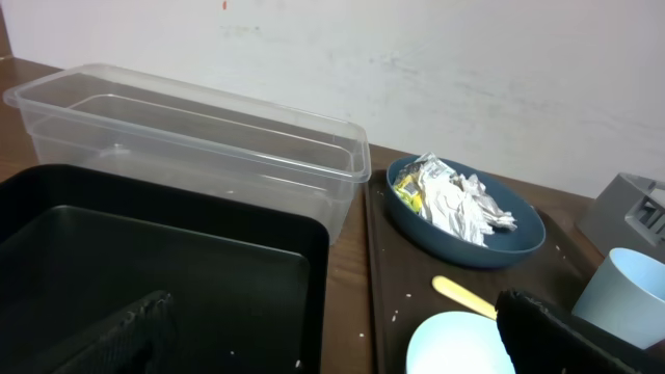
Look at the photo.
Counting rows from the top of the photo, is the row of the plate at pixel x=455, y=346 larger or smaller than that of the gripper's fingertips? The row number is larger for the plate at pixel x=455, y=346.
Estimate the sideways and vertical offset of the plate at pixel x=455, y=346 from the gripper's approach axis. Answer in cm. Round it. Go 9 cm right and 15 cm down.
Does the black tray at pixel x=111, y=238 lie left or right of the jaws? Left, as far as I can tell.
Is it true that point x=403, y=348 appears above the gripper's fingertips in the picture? No.
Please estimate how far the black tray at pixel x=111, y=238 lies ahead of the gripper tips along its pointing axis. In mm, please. I'd say 177 mm.
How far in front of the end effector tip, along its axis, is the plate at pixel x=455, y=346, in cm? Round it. 11 cm forward.
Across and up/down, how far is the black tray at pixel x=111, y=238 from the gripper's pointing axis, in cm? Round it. It's 20 cm left and 10 cm down.
